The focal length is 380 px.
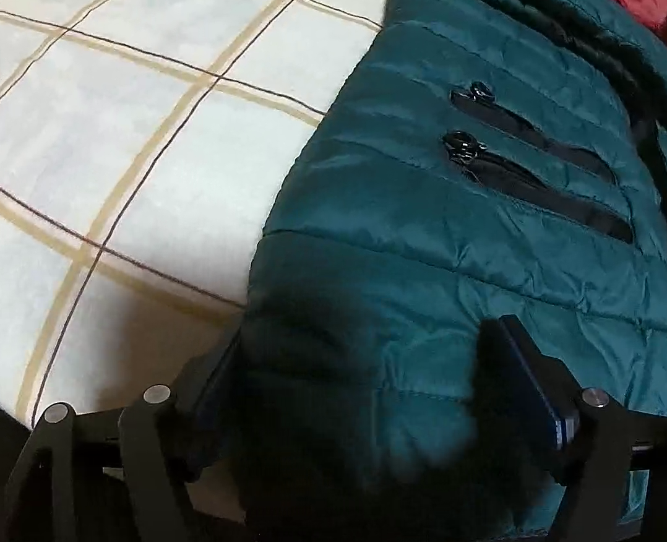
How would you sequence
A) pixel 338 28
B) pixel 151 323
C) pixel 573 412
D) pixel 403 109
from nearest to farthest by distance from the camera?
pixel 573 412
pixel 151 323
pixel 403 109
pixel 338 28

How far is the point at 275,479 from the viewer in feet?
0.298

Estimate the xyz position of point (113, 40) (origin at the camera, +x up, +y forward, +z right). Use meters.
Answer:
(0.118, 0.153, -0.124)

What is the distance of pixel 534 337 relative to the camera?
4.54 inches

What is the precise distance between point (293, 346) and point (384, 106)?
0.102 meters

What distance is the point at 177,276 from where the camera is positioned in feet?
0.420

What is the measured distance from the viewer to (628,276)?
0.132m

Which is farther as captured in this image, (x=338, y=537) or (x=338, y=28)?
(x=338, y=28)

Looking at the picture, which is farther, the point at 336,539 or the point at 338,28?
the point at 338,28

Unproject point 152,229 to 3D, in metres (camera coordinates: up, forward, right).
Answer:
(0.014, 0.131, -0.068)

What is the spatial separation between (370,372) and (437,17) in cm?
20.3

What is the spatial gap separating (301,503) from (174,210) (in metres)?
0.109

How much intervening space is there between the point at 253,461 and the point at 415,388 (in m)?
0.049

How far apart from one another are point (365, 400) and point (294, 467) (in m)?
0.027

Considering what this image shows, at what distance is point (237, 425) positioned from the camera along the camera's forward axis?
0.323 ft

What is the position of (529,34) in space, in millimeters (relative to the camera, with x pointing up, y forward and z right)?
(173, 215, 142)

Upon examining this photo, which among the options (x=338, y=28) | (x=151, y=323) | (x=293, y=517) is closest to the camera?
(x=293, y=517)

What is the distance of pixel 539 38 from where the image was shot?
21.9 cm

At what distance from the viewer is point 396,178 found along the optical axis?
5.06 inches

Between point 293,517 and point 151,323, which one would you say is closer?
point 293,517

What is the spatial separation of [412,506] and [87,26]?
26.6 centimetres

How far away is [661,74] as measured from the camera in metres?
0.210

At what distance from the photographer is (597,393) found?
67 mm
